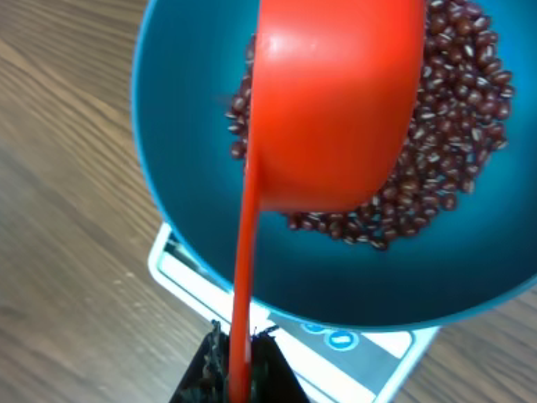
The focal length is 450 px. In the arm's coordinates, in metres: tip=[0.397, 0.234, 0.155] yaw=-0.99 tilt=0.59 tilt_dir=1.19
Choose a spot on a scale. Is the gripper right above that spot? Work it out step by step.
Scale: at (354, 366)
Where the gripper would land: (314, 304)
Error right in the image ≈ 0.003 m
Error up in the image ≈ -0.045 m
Image right, in the arm's axes = (cos(yaw), sin(yaw)) = (cos(-0.99), sin(-0.99)) = (0.549, -0.836)
Image up, in the arm's axes = (-sin(yaw), cos(yaw)) = (0.836, 0.549)
Move = error right · image right + error up · image up = 0.003 · (0.549, -0.836) + (-0.045) · (0.836, 0.549) = (-0.036, -0.027) m
New position = tip + move = (0.397, 0.234) + (-0.036, -0.027) = (0.361, 0.207) m
Distance to move = √((-0.036)² + (-0.027)²) = 0.045 m
Lined up (within 0.02 m)? 0.045 ≥ 0.02, so no
